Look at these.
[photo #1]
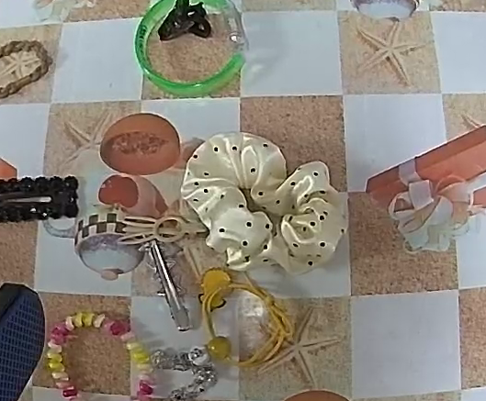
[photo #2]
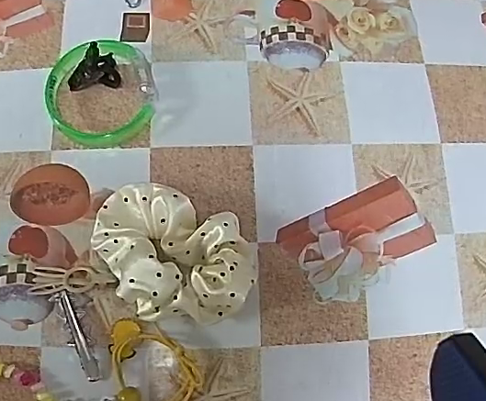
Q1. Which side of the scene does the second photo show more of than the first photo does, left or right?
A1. right

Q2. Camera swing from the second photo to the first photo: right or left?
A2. left

